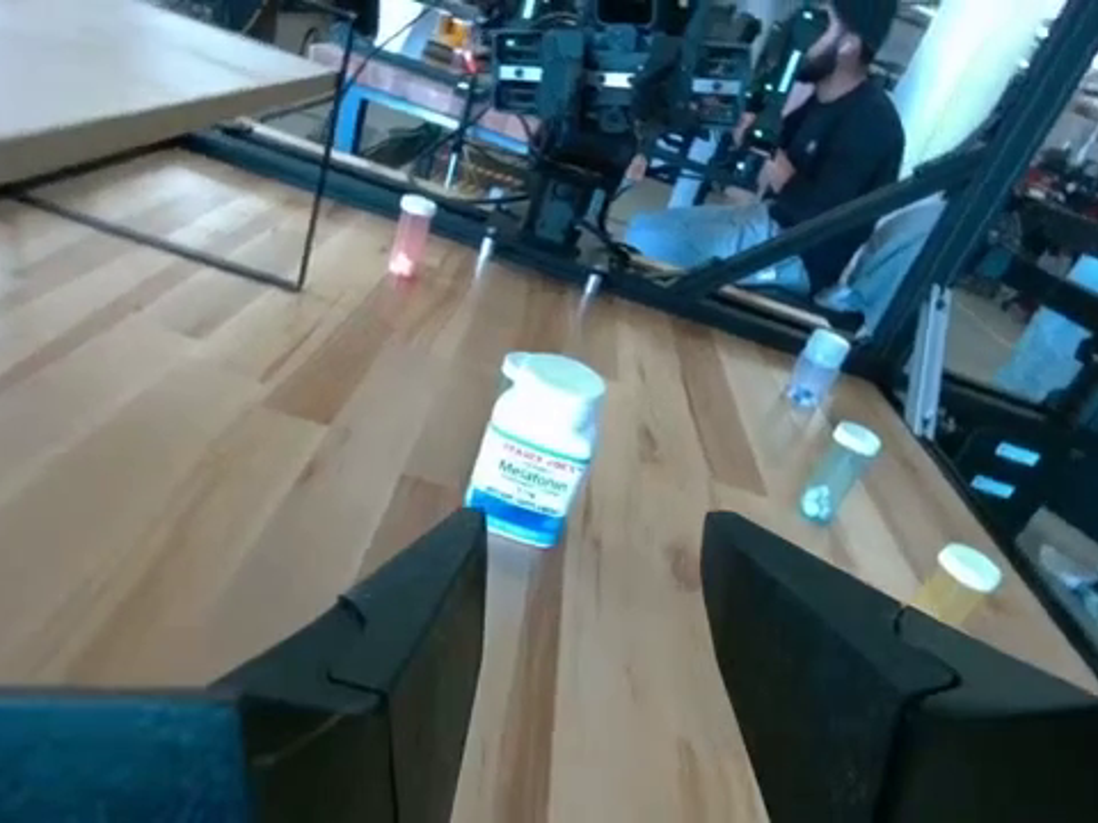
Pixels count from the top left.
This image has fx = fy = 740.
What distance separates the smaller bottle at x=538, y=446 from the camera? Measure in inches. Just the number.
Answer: 13.0
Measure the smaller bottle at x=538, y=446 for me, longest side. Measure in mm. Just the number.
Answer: 90
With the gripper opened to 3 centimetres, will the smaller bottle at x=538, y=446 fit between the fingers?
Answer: no
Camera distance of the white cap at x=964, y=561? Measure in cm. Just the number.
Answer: 35.3
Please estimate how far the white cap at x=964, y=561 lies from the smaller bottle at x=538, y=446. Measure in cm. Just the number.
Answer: 21.3
